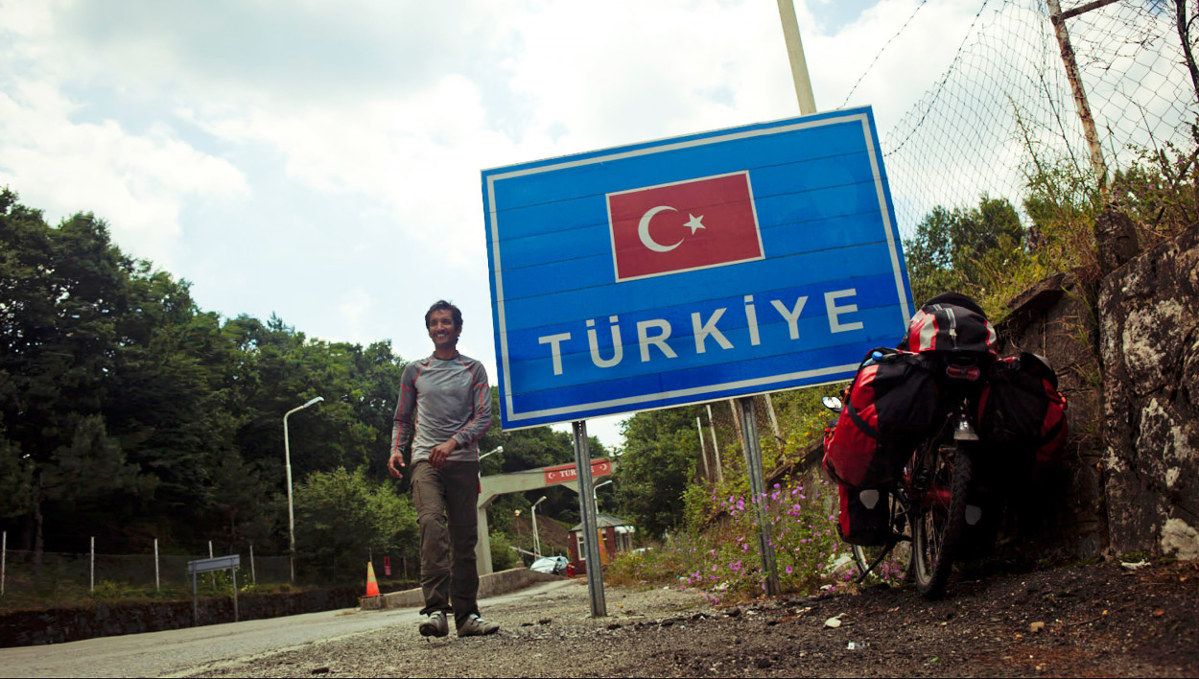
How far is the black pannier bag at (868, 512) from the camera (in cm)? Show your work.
Endpoints: (865, 489), (865, 546)
Physical size ≈ 28.2 cm
Size in the image = 546 - 489 = 57 px
Focal length ≈ 840 px
Distance from the camera = focal length × physical size / size in the image = 840 × 28.2 / 57 = 415.6 cm
